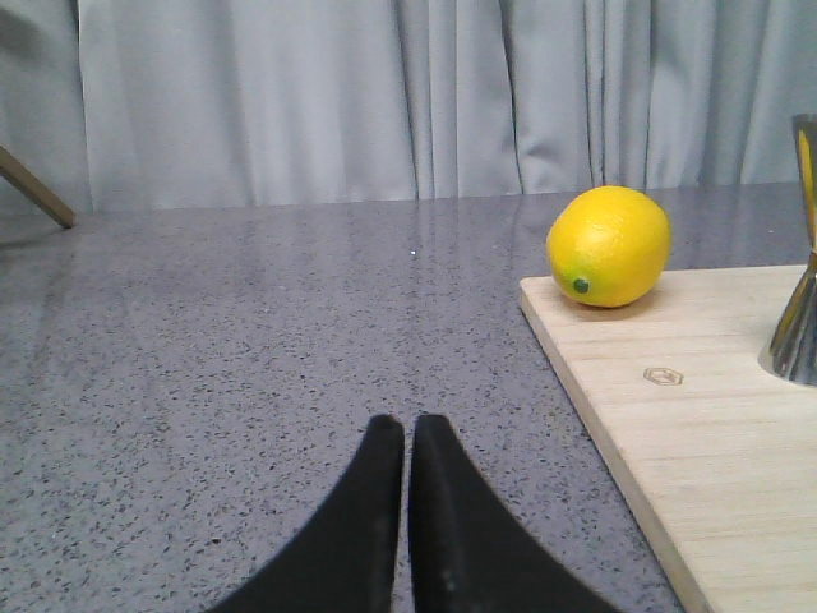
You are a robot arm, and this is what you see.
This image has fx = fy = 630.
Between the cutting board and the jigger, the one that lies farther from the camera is the jigger.
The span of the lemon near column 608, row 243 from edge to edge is 6.4 cm.
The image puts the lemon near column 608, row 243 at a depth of 33.9 cm.
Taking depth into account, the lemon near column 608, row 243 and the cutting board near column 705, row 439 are 12.2 cm apart.
